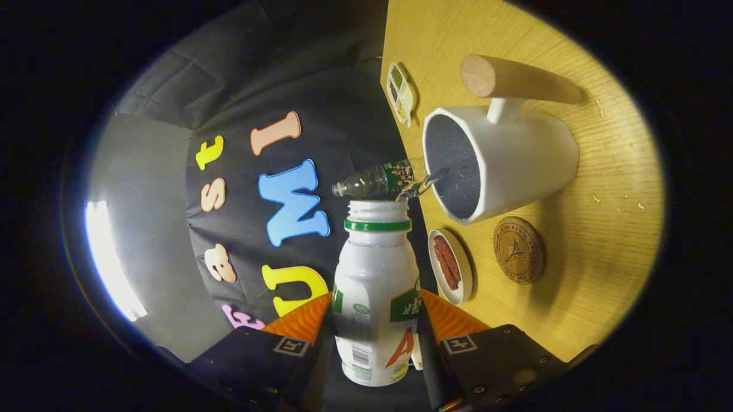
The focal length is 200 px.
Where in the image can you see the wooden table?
[597,241]

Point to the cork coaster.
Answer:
[519, 250]

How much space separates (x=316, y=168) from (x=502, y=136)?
0.690 m

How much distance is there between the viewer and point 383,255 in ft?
0.318

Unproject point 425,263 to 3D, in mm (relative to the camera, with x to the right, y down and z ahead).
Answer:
(209, 233, 652)

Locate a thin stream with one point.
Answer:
(423, 184)

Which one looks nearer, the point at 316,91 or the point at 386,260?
the point at 386,260

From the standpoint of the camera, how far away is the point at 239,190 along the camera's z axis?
0.726 m

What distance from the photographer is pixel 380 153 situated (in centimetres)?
68.9

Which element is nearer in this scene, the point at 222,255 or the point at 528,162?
the point at 528,162

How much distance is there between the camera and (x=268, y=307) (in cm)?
69.7

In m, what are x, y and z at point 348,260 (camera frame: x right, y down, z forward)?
(-0.010, 0.033, 0.101)

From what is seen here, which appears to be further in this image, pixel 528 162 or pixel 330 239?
pixel 330 239

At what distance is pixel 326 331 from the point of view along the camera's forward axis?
8.7 cm

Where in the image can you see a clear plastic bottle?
(374,181)

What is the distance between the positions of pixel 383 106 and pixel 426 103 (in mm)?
456

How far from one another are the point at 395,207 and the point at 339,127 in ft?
2.289

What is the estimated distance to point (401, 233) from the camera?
0.101 m

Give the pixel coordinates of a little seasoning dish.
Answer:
[401,94]

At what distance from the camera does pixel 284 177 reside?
0.714 metres

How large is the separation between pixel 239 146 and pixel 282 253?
22.76 inches

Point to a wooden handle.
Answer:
(518, 80)

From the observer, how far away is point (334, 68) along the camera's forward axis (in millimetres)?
689
